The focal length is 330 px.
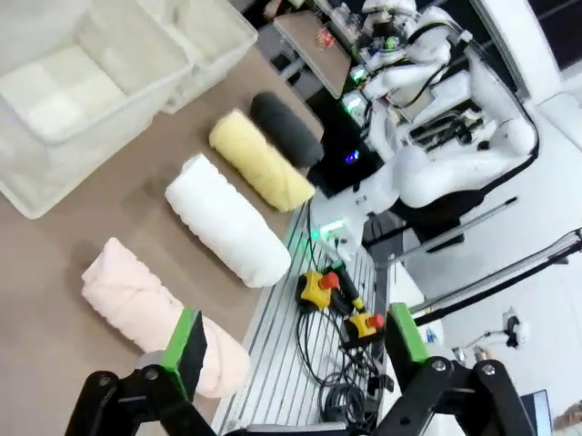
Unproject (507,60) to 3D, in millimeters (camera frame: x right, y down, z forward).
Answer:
(2715, -2036, 3131)

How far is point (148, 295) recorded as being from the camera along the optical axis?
0.993ft

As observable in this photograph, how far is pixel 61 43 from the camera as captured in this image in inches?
14.38

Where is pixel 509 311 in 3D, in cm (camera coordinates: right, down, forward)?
(97.9, 39.3, 121.3)

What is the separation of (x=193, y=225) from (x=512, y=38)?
4.253m

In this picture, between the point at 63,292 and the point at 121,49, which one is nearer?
the point at 63,292

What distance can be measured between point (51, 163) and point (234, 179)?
376 millimetres

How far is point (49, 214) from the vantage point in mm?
308

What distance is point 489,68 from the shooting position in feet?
2.199

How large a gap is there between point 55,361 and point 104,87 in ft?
1.314

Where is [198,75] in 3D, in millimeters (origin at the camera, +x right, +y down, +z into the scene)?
(-148, -237, 482)

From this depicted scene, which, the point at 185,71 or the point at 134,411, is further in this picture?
the point at 185,71

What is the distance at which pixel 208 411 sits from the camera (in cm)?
35.8

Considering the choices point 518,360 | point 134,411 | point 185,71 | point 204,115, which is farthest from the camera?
point 518,360

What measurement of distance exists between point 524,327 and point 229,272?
1.279 metres

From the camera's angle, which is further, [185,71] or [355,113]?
[355,113]

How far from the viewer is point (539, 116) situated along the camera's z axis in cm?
299.0

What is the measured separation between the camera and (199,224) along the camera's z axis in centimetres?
44.4

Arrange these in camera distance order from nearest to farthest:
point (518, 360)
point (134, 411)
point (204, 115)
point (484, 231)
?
point (134, 411) < point (204, 115) < point (518, 360) < point (484, 231)

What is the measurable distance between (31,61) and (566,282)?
2728mm

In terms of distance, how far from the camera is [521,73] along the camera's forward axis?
304.0cm

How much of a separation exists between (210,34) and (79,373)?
0.708 m

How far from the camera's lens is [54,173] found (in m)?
0.255
